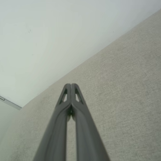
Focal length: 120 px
Depth comparison of the spot at (99, 91) and the spot at (33, 83): the farther is the spot at (33, 83).
A string stretched from the spot at (132, 129) to the spot at (3, 26) would measure 71.9 cm.
In camera coordinates, the spot at (86, 90) has a depth of 33.3 cm.
From the look of it, the spot at (132, 129) is 19.5 cm from the camera.
The photo places the spot at (3, 26) at a depth of 56.7 cm.
Of the two, the spot at (126, 126) and the spot at (34, 117), the one nearest the camera is the spot at (126, 126).
The direct distance between the spot at (99, 91) and the spot at (33, 83) works out to 64.4 cm.
